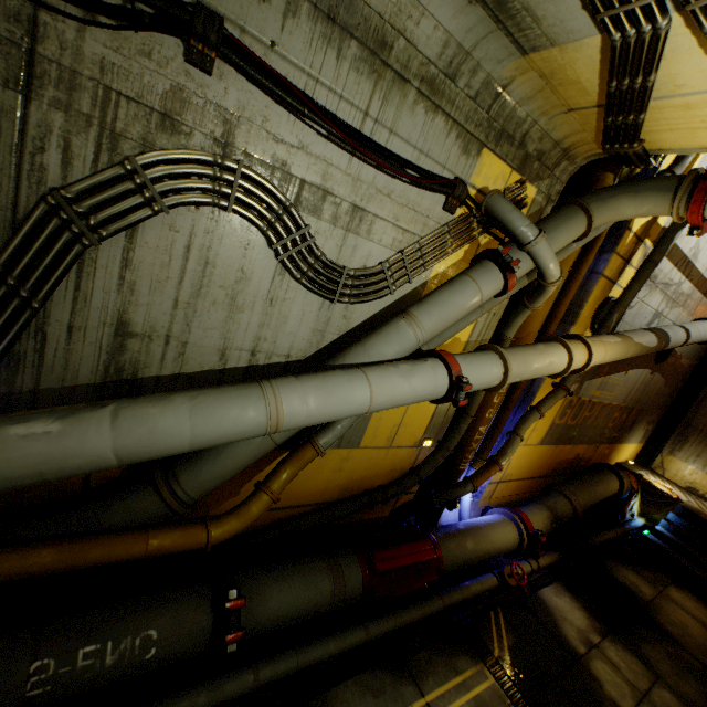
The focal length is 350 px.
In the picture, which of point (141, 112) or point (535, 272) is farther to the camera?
point (535, 272)

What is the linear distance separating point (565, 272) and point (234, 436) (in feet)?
19.0

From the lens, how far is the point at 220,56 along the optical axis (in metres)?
2.79

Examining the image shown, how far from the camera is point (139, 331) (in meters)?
3.34

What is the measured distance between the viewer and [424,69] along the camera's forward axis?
3654mm

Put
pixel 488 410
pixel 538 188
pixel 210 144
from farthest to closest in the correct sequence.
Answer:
pixel 488 410 → pixel 538 188 → pixel 210 144

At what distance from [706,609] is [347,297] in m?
11.4

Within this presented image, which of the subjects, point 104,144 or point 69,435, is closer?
point 69,435

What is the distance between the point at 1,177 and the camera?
2.50 meters

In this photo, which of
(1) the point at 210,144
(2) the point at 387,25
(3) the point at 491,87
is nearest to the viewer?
(1) the point at 210,144

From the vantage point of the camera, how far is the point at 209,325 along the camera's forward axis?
3637mm

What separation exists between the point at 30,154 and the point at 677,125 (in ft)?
19.9

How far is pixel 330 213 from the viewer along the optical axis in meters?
3.79

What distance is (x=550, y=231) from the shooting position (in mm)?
4652

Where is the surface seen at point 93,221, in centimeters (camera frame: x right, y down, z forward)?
(-205, -104, 278)

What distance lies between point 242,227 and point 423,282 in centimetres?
248

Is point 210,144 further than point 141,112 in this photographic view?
Yes

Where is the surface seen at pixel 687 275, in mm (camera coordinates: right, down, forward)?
(8567, -1997, 9062)

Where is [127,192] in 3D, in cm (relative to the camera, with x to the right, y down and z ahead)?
(-180, -128, 282)

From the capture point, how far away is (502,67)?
12.7 ft

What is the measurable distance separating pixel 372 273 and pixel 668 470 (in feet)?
49.8

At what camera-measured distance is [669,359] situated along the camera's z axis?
1102 cm

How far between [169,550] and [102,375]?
174cm
